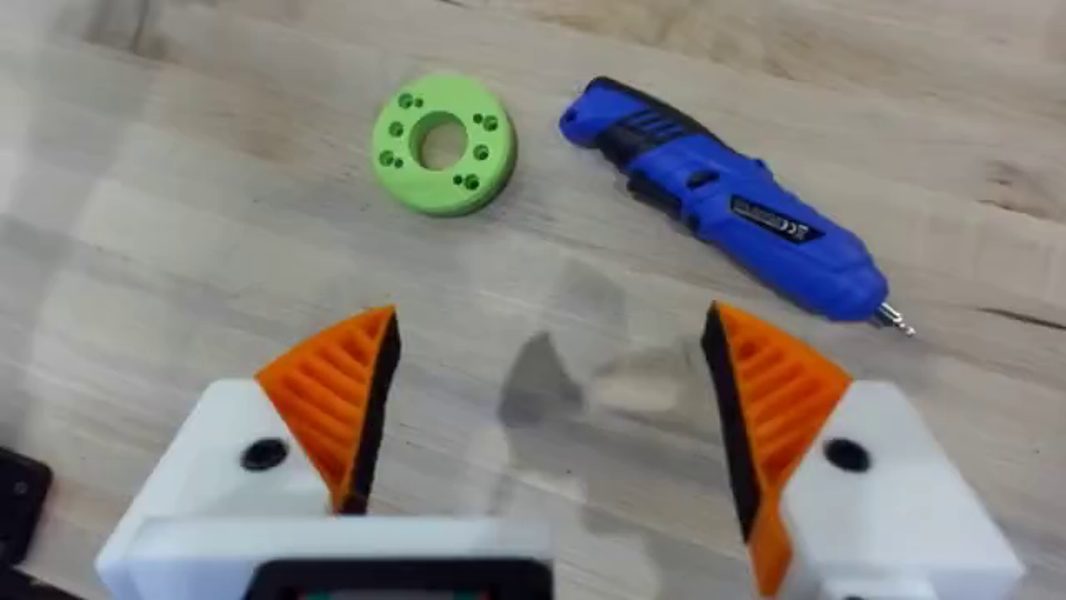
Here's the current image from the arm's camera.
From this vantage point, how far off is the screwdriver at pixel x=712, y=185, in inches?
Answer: ~13.0 in
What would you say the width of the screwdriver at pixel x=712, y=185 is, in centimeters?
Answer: ~4.9 cm
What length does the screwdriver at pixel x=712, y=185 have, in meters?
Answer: ~0.220 m
